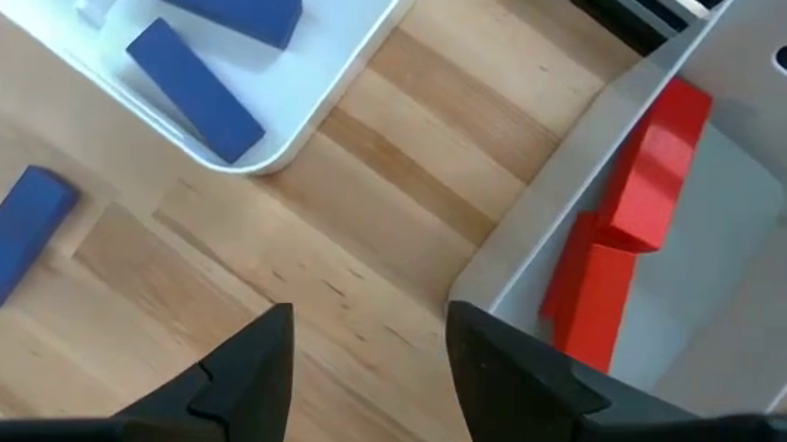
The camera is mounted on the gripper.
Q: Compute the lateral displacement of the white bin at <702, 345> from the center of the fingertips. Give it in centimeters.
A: Around 19.6 centimeters right.
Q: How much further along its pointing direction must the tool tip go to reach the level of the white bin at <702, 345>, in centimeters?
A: 12.6 centimeters along the approach axis.
